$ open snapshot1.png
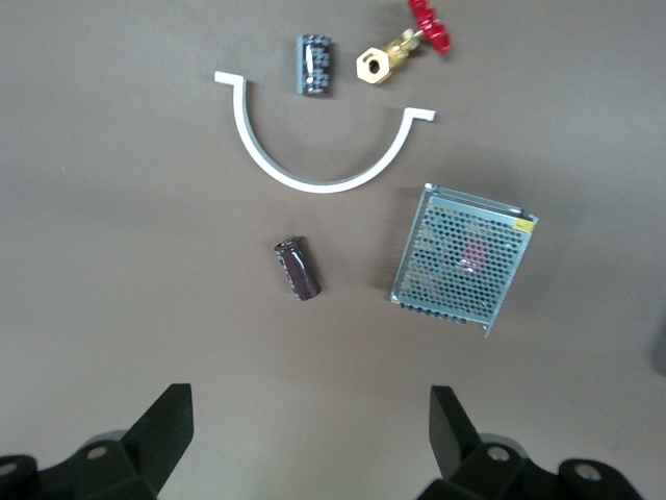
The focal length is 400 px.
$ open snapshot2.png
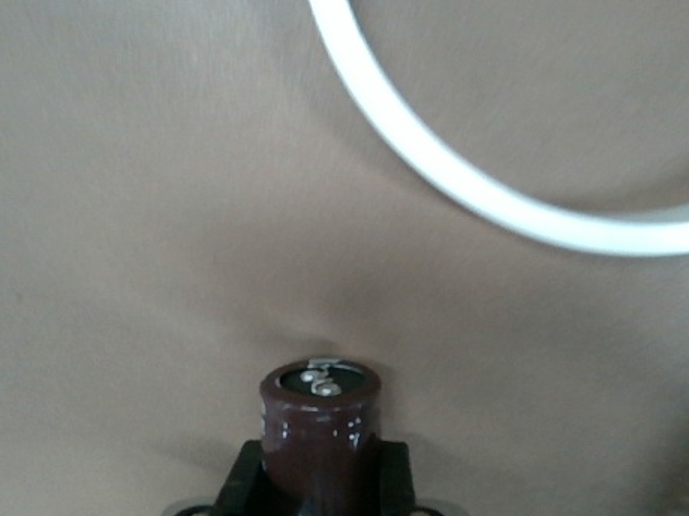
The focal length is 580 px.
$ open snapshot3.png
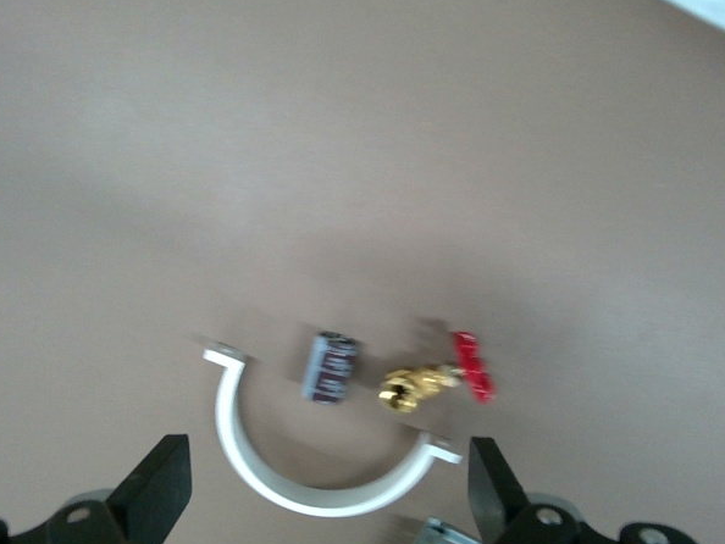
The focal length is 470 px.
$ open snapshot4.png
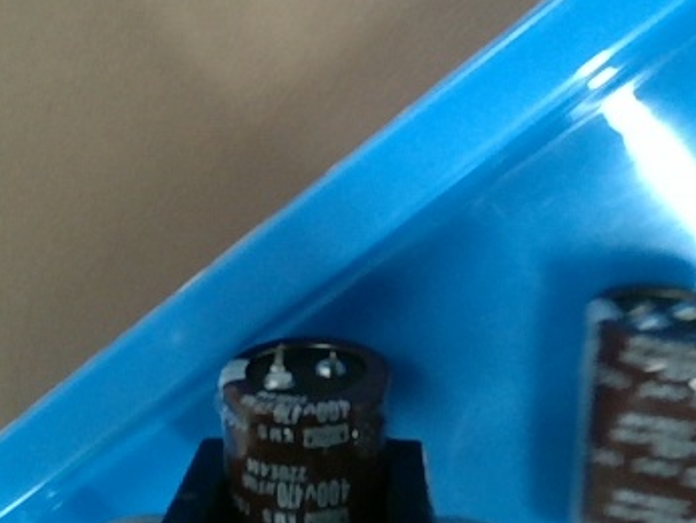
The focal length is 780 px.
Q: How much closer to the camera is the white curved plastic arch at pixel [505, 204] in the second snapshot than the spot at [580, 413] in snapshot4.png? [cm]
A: 3.6
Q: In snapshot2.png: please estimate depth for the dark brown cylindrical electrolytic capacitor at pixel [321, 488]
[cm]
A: 13.6
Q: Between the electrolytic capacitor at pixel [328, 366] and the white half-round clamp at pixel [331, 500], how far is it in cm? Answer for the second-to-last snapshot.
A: 11.1
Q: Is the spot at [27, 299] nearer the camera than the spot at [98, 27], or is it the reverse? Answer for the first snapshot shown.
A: spot at [98, 27]
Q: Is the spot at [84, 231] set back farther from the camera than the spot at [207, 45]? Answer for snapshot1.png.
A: Yes
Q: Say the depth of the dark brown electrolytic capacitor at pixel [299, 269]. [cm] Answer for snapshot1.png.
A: 41.3
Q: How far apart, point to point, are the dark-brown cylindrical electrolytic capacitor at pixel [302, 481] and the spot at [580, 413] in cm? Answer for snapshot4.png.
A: 6.7
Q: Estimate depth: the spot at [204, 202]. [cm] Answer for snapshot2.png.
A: 15.8
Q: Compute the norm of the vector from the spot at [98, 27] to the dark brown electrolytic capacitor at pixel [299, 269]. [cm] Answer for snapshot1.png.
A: 29.2
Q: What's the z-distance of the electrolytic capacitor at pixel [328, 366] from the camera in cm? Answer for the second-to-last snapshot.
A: 33.4
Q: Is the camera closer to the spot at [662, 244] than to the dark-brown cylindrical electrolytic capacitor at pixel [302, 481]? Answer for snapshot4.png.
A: No
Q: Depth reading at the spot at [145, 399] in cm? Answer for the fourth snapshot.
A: 14.3
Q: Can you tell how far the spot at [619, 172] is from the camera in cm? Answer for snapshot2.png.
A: 15.1
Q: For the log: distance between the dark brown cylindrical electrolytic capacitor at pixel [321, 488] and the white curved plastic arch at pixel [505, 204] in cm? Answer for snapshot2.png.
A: 7.9
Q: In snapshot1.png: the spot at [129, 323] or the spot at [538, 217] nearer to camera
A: spot at [538, 217]
